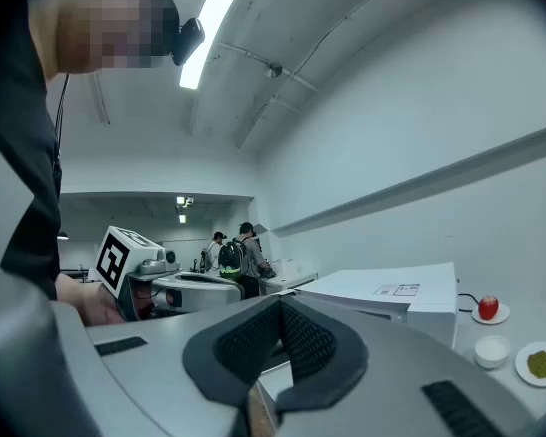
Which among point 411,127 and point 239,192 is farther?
point 239,192

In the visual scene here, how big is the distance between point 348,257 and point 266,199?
5.812ft

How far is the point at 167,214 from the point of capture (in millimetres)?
4462

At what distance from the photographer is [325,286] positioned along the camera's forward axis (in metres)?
0.43

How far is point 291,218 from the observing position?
87.04 inches

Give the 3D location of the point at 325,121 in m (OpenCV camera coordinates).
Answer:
(0.610, -1.168, 1.580)

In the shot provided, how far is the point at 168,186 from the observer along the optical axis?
2.10 meters

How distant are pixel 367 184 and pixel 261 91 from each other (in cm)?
199.1

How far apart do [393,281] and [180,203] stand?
5107 mm

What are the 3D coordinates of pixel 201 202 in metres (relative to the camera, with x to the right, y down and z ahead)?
(-2.354, -0.534, 4.776)

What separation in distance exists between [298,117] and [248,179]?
1402 mm

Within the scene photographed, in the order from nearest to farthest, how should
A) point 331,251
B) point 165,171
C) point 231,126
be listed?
1. point 331,251
2. point 165,171
3. point 231,126

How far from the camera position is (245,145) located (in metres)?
2.82

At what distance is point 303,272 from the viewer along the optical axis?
205.4 cm

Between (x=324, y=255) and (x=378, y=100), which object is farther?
(x=324, y=255)

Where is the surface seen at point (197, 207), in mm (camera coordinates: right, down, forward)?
(-2567, -383, 4909)

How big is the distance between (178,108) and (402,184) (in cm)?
318.0

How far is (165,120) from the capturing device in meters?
2.12

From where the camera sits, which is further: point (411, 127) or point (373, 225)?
point (373, 225)

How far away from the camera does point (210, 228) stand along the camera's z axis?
497.1 centimetres

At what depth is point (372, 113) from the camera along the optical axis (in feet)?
3.60

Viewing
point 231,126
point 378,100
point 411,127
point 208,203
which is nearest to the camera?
point 411,127

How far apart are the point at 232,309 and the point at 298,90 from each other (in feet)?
8.11
